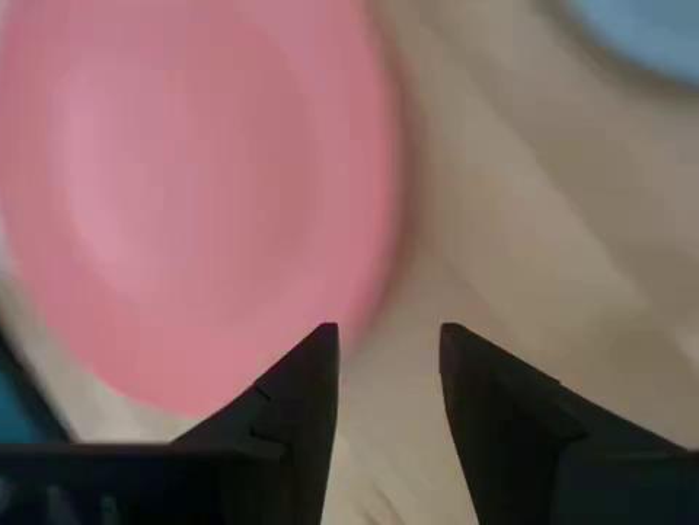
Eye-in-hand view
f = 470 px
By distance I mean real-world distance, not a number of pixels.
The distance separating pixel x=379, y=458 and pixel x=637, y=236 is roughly one hundred thirty-two millimetres.
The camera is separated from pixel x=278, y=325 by two hundred fifteen millimetres.
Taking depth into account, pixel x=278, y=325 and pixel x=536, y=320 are one hundred ten millimetres apart.
